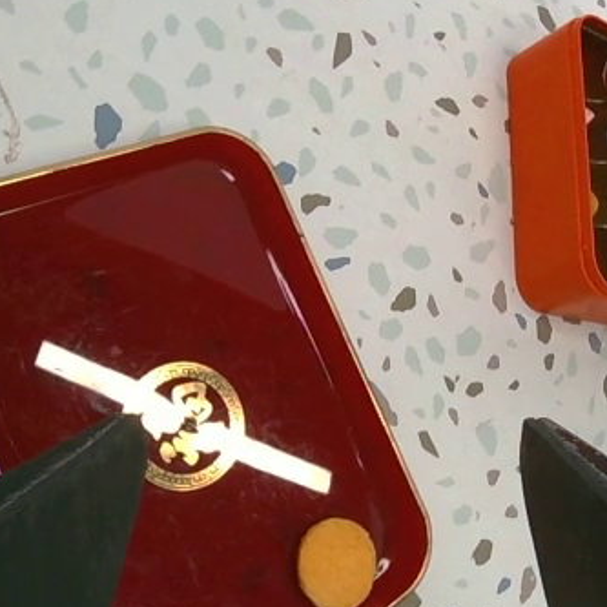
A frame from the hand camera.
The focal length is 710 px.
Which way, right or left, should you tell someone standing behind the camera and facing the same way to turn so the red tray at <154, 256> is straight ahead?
left
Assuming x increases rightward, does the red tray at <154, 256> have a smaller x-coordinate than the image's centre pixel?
yes
